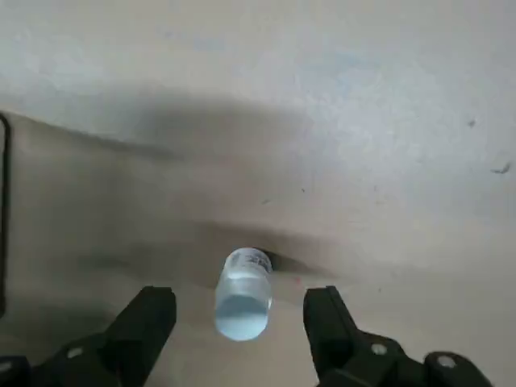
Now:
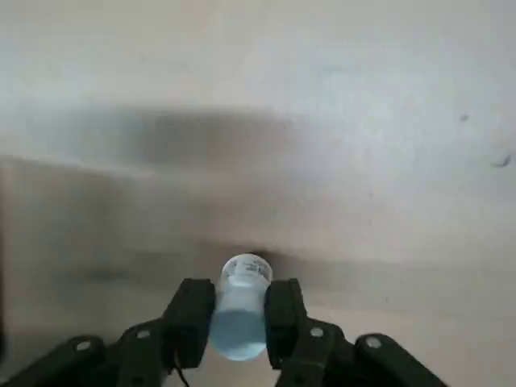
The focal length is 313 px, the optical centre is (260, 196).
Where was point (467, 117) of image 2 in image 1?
[473, 122]
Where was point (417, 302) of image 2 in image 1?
[408, 298]
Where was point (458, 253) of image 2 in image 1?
[452, 254]
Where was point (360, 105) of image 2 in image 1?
[372, 103]
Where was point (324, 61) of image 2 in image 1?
[341, 57]
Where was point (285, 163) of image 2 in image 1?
[295, 153]
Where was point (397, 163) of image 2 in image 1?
[401, 162]
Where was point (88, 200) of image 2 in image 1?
[99, 174]
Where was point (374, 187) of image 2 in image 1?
[378, 184]
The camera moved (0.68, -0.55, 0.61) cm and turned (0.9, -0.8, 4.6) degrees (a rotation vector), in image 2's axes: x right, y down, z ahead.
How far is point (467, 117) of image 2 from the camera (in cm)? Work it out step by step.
Same point in image 1: (473, 122)
Lens distortion: small
Without the rotation = (473, 122) rotated by (-0.9, 0.8, -4.6) degrees = (472, 109)
Disparity in y = 109 − 117 = -8 px, too small to triangulate
Depth ≈ 18.0 cm
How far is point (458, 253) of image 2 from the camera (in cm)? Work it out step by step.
Same point in image 1: (452, 254)
Lens distortion: small
Without the rotation = (452, 254) rotated by (-0.9, 0.8, -4.6) degrees = (463, 244)
Disparity in y = 244 − 253 = -9 px, too small to triangulate
Depth ≈ 19.9 cm
